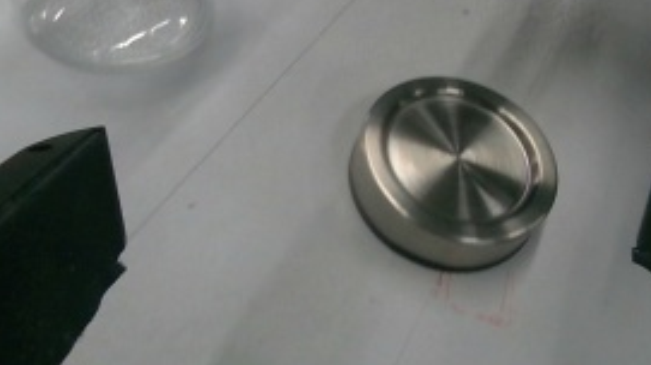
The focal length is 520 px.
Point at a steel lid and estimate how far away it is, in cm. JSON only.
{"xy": [452, 166], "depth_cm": 18.0}
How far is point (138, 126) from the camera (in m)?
0.188
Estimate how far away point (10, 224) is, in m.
0.063
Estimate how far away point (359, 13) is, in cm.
24.0
